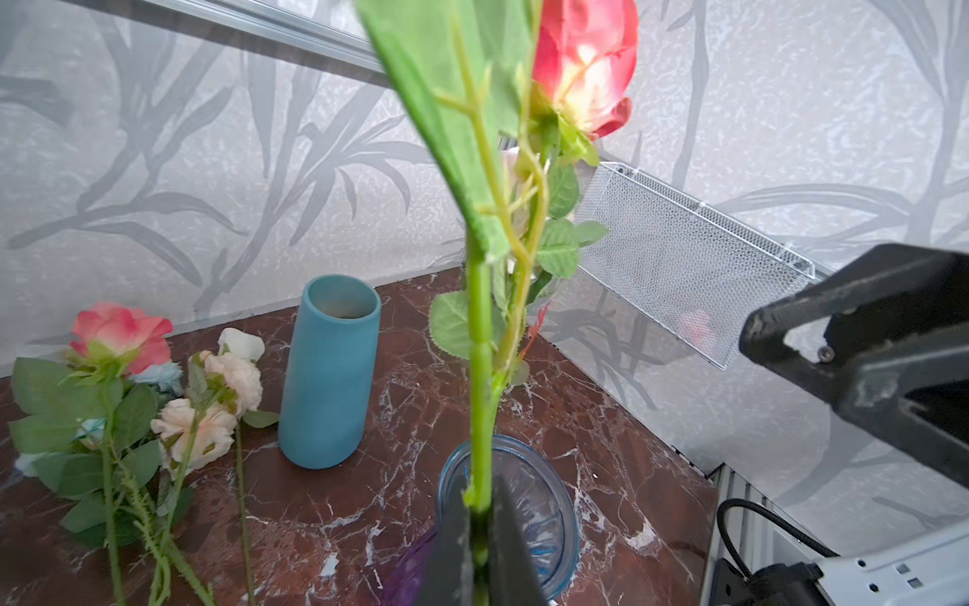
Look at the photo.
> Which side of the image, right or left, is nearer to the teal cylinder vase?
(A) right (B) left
B
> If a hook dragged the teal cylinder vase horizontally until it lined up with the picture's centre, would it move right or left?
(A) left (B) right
B
